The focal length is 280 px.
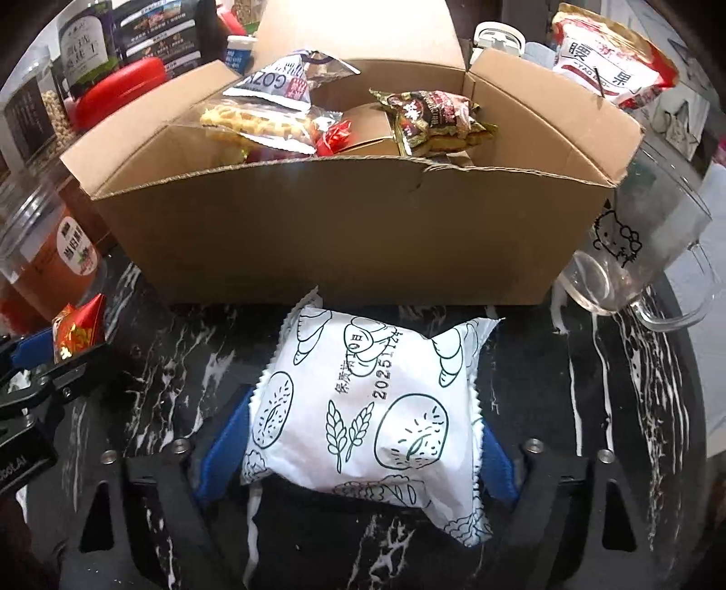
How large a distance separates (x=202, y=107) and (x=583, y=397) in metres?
0.302

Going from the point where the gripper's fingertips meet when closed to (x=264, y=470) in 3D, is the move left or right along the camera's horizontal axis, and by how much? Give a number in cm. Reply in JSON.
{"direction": "left", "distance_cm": 3.4}

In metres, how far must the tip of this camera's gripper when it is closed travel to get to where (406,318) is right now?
0.041

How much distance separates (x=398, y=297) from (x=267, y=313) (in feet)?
0.229

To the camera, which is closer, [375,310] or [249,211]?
[249,211]

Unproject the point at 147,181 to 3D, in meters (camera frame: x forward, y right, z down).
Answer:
(0.116, -0.124, -0.075)

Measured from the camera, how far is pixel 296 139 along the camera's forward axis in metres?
0.142

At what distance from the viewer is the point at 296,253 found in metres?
0.107

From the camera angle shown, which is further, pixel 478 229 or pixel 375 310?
pixel 375 310

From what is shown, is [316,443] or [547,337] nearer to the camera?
[316,443]

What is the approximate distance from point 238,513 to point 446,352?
0.364 ft

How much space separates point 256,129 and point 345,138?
6.0 centimetres

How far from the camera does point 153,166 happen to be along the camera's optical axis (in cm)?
11.8

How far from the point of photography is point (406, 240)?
9.9 cm

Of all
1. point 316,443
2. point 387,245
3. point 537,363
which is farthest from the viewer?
point 537,363

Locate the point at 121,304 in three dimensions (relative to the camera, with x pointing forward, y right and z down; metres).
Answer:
(0.153, -0.176, -0.004)

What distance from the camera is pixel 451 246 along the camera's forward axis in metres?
0.101

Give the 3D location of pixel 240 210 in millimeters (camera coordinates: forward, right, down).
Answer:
(86, -40, -34)

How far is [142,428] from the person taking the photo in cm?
10.8

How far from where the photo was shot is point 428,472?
0.071 metres

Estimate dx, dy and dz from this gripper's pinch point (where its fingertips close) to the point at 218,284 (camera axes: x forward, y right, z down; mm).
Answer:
(0, -72, -49)

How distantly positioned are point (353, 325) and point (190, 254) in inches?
3.21

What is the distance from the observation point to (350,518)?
91 mm

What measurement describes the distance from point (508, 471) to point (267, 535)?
0.099 meters

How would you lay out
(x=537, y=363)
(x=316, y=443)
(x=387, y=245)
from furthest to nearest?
(x=537, y=363)
(x=387, y=245)
(x=316, y=443)

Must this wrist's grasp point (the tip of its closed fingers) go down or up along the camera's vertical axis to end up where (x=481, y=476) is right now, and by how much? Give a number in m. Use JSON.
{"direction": "down", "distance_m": 0.019}

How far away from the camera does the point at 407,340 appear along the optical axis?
0.086 m
